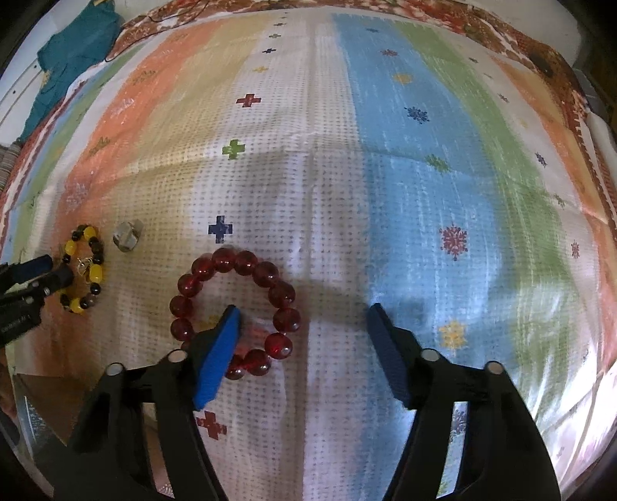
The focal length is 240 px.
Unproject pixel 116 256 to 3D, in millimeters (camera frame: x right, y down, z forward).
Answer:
(-140, 3, 131)

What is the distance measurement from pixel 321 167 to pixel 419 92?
0.489 ft

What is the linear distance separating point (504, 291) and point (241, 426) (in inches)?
7.20

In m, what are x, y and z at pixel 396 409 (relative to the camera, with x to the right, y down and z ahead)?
(0.047, 0.084, 0.100)

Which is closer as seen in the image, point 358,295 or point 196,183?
point 358,295

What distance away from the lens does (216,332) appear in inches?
3.45

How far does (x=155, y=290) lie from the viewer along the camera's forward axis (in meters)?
0.12

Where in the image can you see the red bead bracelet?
(223,260)

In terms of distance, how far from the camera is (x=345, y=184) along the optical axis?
13.7 centimetres

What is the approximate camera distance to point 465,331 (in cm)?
11.3

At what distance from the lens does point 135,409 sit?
2.04 inches

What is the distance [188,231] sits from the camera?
13.2cm

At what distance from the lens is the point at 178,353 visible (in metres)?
0.07

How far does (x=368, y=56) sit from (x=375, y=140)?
15.1 centimetres

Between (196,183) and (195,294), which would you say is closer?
(195,294)

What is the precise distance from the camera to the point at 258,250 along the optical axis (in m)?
0.13

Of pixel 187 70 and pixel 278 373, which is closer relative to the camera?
pixel 278 373

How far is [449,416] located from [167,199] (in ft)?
0.60
